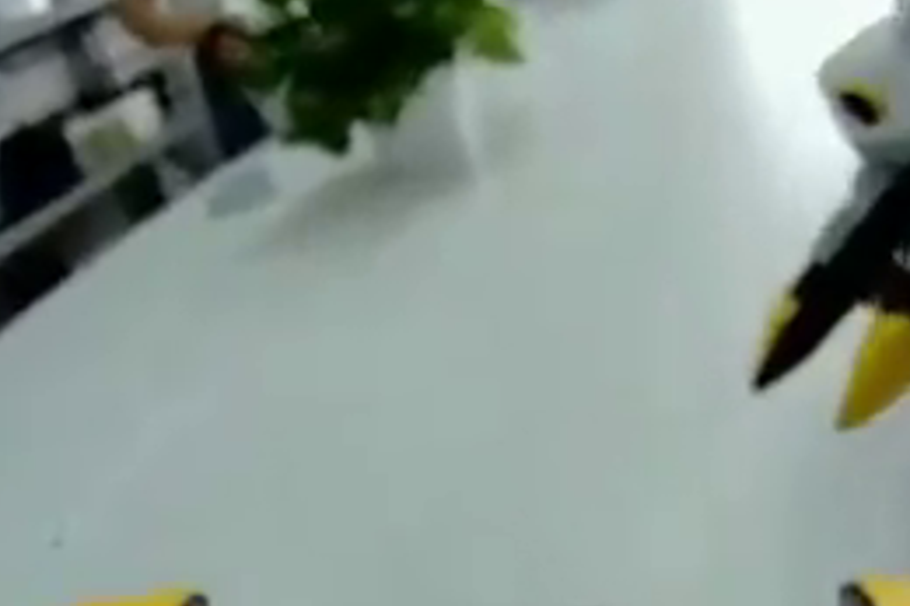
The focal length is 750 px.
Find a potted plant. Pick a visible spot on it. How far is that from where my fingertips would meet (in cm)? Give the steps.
Where the fingertips would meet: at (528, 598), depth ~ 11.6 cm
Potted plant: at (362, 40), depth ~ 82.7 cm
Ahead = object depth - fingertip depth = 82.7 - 11.6 = 71.1 cm
Right of the fingertips ~ -17.1 cm
Down from the fingertips ~ -30.0 cm
Distance = sqrt(ahead**2 + right**2 + down**2) = sqrt(71.1**2 + (-17.1)**2 + (-30.0)**2) = 79.0 cm
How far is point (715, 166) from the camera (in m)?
0.71
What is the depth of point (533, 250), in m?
0.67
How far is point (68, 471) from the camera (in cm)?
54.8
